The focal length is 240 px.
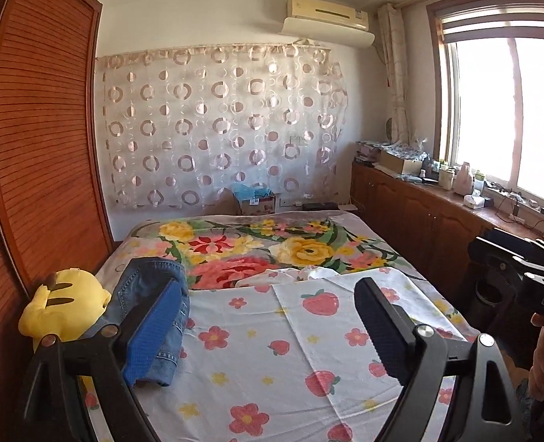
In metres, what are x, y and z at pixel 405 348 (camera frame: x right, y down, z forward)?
(0.049, 0.047, 0.070)

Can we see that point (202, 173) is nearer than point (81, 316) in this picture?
No

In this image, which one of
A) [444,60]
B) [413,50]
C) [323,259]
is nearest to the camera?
[323,259]

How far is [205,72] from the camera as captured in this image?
5.744 feet

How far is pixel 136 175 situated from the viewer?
6.379 feet

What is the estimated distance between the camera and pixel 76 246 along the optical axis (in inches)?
32.39

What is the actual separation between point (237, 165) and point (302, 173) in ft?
2.02

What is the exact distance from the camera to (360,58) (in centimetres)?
193.7

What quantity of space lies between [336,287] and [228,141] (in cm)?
180.3

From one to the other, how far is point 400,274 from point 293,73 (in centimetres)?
199.8

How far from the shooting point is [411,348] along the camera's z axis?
2.72 inches

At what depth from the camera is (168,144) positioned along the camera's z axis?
1920 mm

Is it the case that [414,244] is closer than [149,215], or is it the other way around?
[414,244]

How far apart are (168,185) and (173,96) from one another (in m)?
0.81

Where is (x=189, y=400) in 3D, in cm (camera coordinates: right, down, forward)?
(-11.8, 26.2, 26.6)

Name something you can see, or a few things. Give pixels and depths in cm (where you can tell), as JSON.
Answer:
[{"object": "strawberry sheet", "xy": [292, 346], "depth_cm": 37.5}, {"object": "red-brown slatted wardrobe", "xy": [37, 151]}, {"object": "yellow plush toy", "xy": [62, 301]}, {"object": "blue jeans", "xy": [141, 281], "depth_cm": 42.7}, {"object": "floral blanket", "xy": [273, 244], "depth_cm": 128.4}, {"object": "cardboard box", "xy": [257, 200], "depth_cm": 206.4}]

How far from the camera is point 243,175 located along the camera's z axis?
2171mm

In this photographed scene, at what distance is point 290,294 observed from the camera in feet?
1.67
